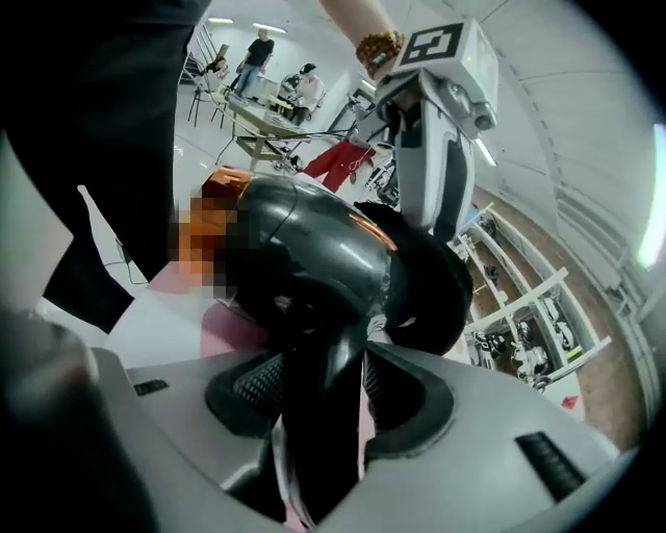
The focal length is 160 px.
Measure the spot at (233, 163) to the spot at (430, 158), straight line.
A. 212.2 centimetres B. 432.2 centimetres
A.
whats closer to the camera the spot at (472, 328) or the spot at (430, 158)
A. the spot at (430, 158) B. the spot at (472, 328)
A.
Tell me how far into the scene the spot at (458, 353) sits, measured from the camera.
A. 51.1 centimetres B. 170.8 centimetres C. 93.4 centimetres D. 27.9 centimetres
D.
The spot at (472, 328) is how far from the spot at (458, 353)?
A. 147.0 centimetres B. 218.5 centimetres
B.
